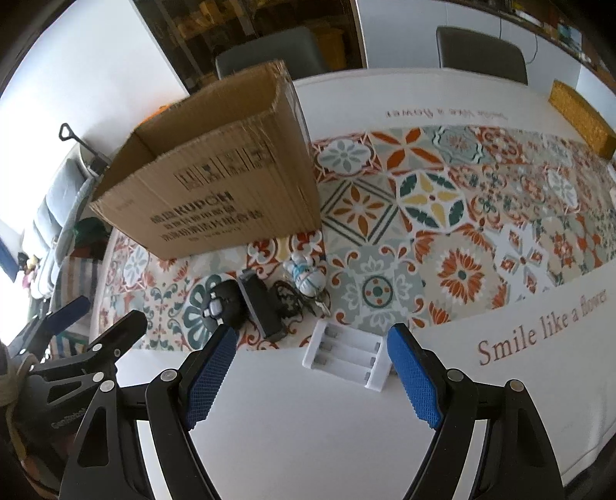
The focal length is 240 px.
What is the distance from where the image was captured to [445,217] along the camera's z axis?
235mm

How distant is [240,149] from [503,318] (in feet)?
0.918

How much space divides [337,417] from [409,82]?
1.995 feet

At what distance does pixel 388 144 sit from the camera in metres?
0.300

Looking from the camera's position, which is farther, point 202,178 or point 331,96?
point 331,96

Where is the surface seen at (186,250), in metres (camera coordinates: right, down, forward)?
(-0.161, -0.019, 0.274)

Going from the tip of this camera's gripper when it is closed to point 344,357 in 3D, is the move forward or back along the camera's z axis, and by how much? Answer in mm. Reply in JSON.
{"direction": "forward", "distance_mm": 68}

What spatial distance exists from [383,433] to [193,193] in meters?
0.271

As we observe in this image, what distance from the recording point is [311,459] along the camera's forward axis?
168mm

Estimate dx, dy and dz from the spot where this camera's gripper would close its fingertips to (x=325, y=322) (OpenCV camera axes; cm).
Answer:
(1.1, 1.5, 7.6)

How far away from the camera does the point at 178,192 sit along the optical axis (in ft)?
0.584

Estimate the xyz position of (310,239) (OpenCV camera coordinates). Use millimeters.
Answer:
(-1, -28, 263)

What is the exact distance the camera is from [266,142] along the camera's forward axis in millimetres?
144

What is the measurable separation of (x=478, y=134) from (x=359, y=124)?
20.8 centimetres

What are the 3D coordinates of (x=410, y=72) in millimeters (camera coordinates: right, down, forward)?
(243, -477, 404)

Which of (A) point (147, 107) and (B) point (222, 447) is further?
(A) point (147, 107)

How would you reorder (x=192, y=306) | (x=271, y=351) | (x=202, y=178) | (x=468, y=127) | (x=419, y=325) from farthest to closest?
(x=468, y=127)
(x=192, y=306)
(x=271, y=351)
(x=419, y=325)
(x=202, y=178)

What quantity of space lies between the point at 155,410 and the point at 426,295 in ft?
0.735

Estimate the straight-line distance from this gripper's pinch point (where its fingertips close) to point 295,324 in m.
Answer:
0.102

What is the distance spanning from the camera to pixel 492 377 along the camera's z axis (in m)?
0.158

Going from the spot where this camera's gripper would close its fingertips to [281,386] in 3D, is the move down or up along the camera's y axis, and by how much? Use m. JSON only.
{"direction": "down", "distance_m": 0.080}

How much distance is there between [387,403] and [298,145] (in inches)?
9.30

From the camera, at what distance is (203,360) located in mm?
80

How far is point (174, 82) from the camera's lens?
0.973 metres

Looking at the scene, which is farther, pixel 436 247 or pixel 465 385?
pixel 436 247

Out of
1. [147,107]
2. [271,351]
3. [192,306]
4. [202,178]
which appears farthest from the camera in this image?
[147,107]

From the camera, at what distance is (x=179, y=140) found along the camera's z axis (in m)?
0.265
